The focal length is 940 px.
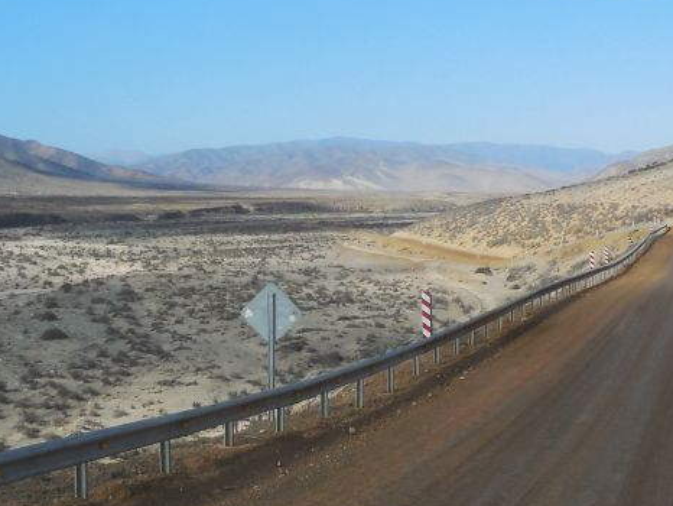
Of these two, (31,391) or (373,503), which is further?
(31,391)

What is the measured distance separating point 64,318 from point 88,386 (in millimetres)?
8120

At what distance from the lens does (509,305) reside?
76.2 ft

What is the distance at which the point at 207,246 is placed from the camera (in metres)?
73.0

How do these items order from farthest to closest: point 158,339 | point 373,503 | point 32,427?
1. point 158,339
2. point 32,427
3. point 373,503

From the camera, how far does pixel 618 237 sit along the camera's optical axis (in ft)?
191

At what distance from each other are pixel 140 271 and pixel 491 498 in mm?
40211

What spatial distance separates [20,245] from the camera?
68.2m

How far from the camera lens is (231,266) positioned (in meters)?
50.2

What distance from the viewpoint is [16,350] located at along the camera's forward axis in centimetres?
2275

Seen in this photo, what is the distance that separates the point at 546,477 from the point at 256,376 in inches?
502

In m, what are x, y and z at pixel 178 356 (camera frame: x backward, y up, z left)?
(-23.43, -2.60, 3.94)

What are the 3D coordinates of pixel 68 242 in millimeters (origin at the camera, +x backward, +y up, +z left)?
(-74060, 775, 20937)

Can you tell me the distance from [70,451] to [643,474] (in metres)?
5.87

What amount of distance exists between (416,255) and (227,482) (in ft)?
190

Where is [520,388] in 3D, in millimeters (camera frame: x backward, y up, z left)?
(-14881, -2178, -2961)

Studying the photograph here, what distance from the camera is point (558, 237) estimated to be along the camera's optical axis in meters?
67.9

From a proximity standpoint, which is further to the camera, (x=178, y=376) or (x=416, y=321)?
(x=416, y=321)

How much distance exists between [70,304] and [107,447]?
21.8 meters

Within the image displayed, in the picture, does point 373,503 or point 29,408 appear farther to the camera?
point 29,408

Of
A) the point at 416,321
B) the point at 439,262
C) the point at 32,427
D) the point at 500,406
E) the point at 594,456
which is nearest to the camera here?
the point at 594,456

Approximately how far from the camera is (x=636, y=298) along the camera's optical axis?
27790mm

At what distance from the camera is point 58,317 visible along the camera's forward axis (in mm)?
27274
